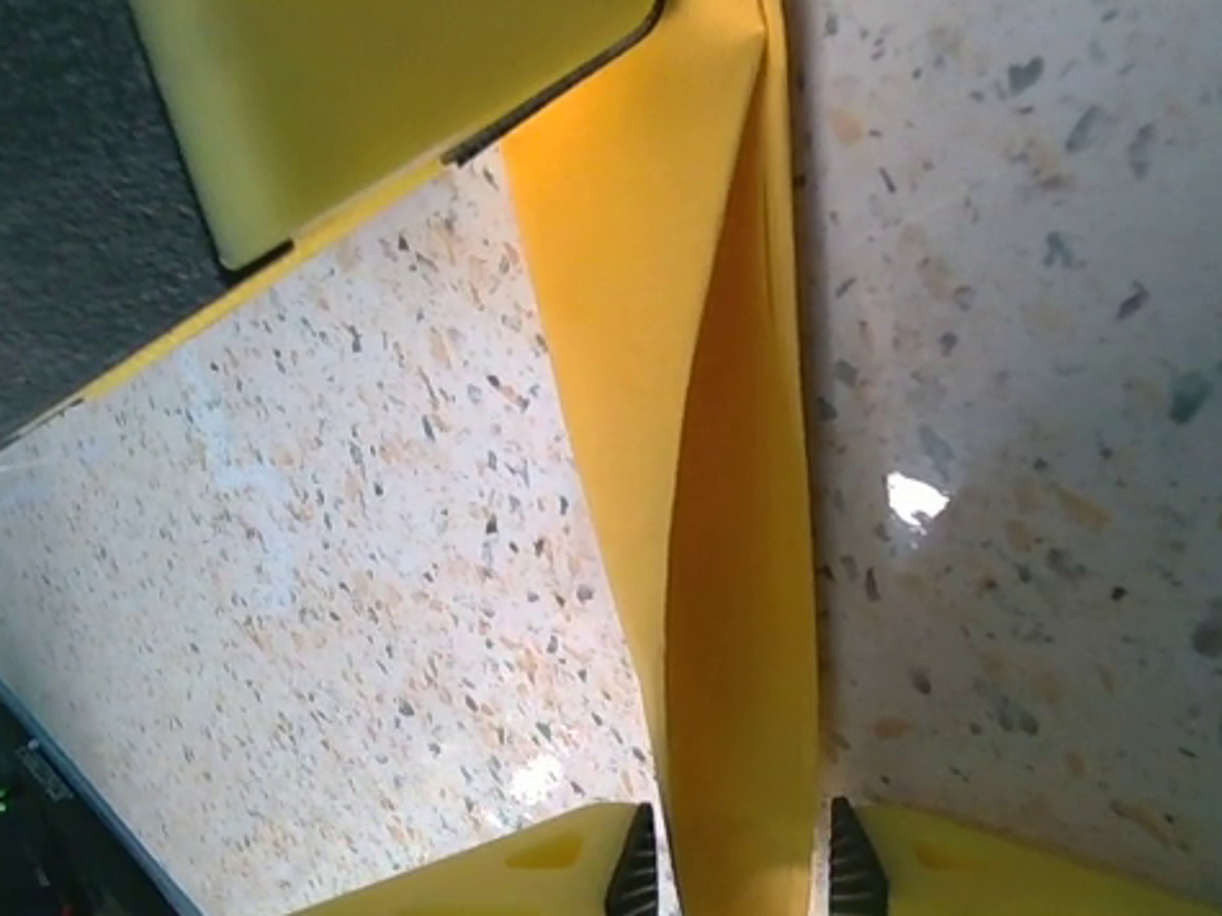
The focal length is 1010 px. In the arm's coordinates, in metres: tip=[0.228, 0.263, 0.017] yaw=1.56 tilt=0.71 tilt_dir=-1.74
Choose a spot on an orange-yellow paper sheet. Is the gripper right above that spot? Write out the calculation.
Orange-yellow paper sheet: at (654, 191)
Spot straight below the gripper: (754, 844)
Gap right in the picture ≈ -0.013 m
Gap up in the picture ≈ 0.058 m
Picture right, in the arm's axes = (cos(yaw), sin(yaw)) = (cos(1.56), sin(1.56)) = (0.011, 1.000)
Picture up, in the arm's axes = (-sin(yaw), cos(yaw)) = (-1.000, 0.011)
Move = gap right × picture right + gap up × picture up = -0.013 × (0.011, 1.000) + 0.058 × (-1.000, 0.011) = (-0.058, -0.012) m
Target = tip + move = (0.228, 0.263) + (-0.058, -0.012) = (0.170, 0.251) m
Distance to move = √((-0.058)² + (-0.012)²) = 0.059 m
Lined up (within 0.02 m)? 0.059 ≥ 0.02, so no
